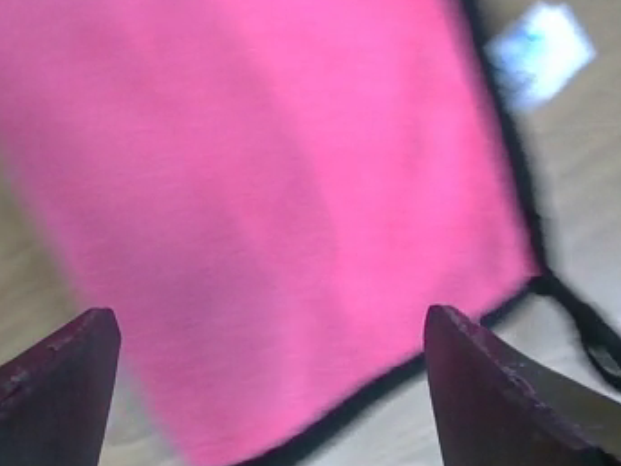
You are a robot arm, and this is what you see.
Query: Which direction, right or left, gets the white care label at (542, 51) over to the pink towel at (195, 15)?
Result: left
Query: The gripper's maximum opening is 6 centimeters. Is the white care label too wide to go between the fingers?
Result: no
